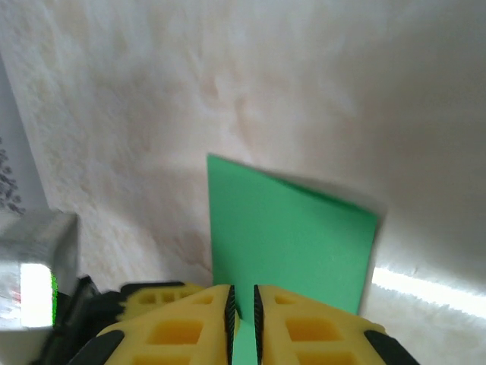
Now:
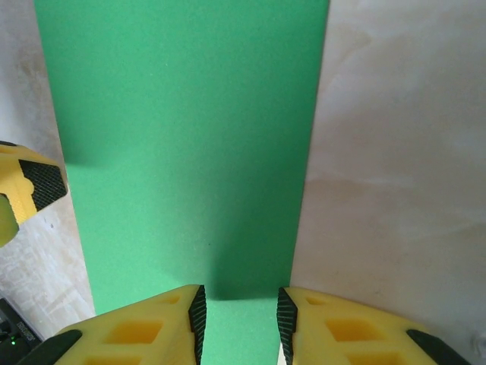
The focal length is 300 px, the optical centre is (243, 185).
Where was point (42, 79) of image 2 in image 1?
[166, 249]
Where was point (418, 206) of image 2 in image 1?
out of view
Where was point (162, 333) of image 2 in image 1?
on the gripper
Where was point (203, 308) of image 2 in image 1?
on the gripper
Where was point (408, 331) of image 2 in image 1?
on the gripper
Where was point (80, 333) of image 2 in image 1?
on the gripper
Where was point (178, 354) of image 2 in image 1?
on the gripper
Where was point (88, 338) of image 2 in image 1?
on the gripper
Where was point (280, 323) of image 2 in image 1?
on the gripper
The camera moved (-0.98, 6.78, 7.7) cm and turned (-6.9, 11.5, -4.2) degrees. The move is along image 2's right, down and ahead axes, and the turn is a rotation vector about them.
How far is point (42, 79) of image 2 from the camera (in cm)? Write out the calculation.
Same point in image 1: (166, 249)
Lens distortion: small
With the camera's turn undone = (166, 249) rotated by (6.9, -11.5, 4.2) degrees = (96, 207)
Shift in y = 207 - 79 = 128 px
Pixels from centre = 207 - 185 = 22 px
Depth = (focal length * move down - pixels from centre * move ahead) / shift = (300 * 6.78 - 22 * 7.7) / 128 = (2034 - 169.4) / 128 = 1864.6 / 128 = 14.6 cm
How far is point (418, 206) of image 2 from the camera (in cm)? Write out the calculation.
Same point in image 1: out of view, so can't triangulate
Estimated depth ≈ 6.1 cm
